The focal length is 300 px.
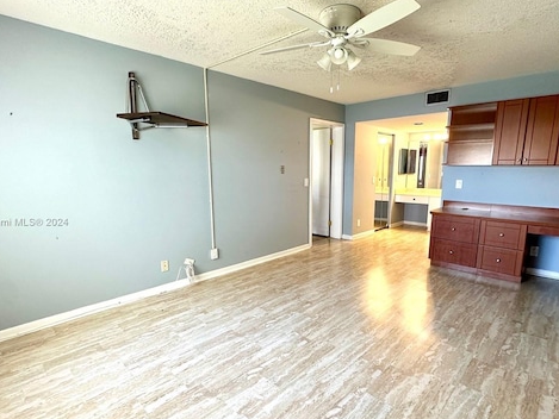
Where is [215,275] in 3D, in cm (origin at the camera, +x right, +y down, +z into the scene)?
(-82, 87, 396)

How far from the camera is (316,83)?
14.1 ft

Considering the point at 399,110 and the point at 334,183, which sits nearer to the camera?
the point at 399,110

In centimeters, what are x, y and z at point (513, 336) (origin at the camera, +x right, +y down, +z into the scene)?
(196, 106, 236)

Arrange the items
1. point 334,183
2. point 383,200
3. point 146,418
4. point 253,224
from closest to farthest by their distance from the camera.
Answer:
1. point 146,418
2. point 253,224
3. point 334,183
4. point 383,200

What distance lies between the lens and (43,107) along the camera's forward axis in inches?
106

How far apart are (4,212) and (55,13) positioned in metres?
1.60

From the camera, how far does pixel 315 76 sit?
3.95 meters

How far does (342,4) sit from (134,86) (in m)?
2.11

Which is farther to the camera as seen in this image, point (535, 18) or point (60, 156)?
point (60, 156)

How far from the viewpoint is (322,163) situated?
6.08 metres

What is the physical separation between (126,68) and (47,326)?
2.50 metres

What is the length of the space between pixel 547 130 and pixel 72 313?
5.49 m

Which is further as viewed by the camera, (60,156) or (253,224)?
(253,224)

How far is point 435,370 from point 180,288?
275 cm

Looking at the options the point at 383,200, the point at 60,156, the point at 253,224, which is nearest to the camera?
the point at 60,156

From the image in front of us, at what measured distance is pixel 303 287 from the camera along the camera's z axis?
3553 mm

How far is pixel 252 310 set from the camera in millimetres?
3000

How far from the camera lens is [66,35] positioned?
2.77 meters

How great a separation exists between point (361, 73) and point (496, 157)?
2.10 metres

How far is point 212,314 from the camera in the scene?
9.57ft

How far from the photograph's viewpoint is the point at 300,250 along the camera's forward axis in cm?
515

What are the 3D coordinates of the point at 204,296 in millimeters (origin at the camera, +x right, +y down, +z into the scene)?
(-814, 972, 3333)
